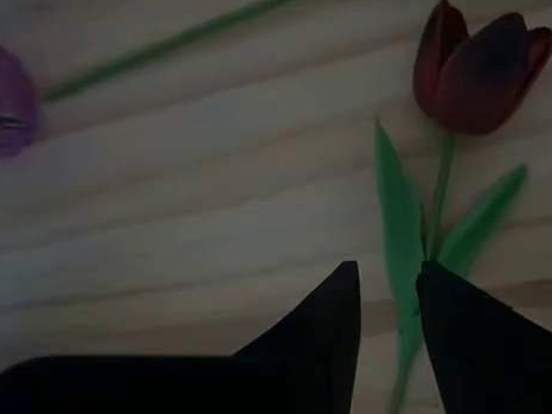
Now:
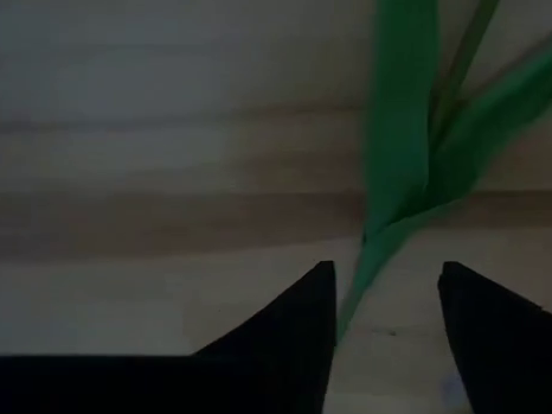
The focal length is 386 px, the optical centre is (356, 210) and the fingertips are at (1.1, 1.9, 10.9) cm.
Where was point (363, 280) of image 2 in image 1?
[405, 365]
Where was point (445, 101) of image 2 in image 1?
[432, 235]
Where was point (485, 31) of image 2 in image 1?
[447, 191]
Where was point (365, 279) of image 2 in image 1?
[406, 364]
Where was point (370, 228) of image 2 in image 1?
[402, 324]
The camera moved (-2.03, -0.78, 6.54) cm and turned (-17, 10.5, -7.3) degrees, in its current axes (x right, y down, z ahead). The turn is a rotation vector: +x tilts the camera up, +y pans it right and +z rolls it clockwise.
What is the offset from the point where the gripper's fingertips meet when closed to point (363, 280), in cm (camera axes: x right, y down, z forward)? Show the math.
Match in image 1: (405, 365)
Lens distortion: small
Corrected for the turn = (405, 365) rotated by (17, -10.5, 7.3) degrees = (321, 243)
Disparity in x = 321 − 363 = -42 px
Pixels from centre = 321 − 356 = -35 px
Depth = (focal length × move right − pixels from centre × move ahead) / disparity = (386 × (-2.03) − (-35) × 6.54) / (-42) = (-783.58 − (-228.9)) / (-42) = -554.68 / (-42) = 13.2 cm
Right of the camera = (x − centre x) × depth / focal length = (363 − 356) × 13.2 / 386 = 0.2 cm
Down from the camera = (y − centre y) × depth / focal length = (280 − 210) × 13.2 / 386 = 2.4 cm
Offset = (right, down, depth) − fingertips = (0.2, 2.4, 13.2) − (1.1, 1.9, 10.9) = (-0.9, 0.5, 2.3) cm
Would closing now pinch that exact spot? no
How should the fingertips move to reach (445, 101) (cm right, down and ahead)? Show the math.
Match in image 1: (432, 235)
Lens distortion: small
Corrected for the turn = (432, 235) rotated by (17, -10.5, 7.3) degrees = (364, 124)
Disparity in x = 364 − 445 = -81 px
Pixels from centre = 364 − 356 = 8 px
Depth = (focal length × move right − pixels from centre × move ahead) / disparity = (386 × (-2.03) − 8 × 6.54) / (-81) = (-783.58 − 52.32) / (-81) = -835.9 / (-81) = 10.3 cm
Right of the camera = (x − centre x) × depth / focal length = (445 − 356) × 10.3 / 386 = 2.4 cm
Down from the camera = (y − centre y) × depth / focal length = (101 − 210) × 10.3 / 386 = -2.9 cm
Offset = (right, down, depth) − fingertips = (2.4, -2.9, 10.3) − (1.1, 1.9, 10.9) = (1.3, -4.8, -0.6) cm
Would closing now pinch that exact spot? no
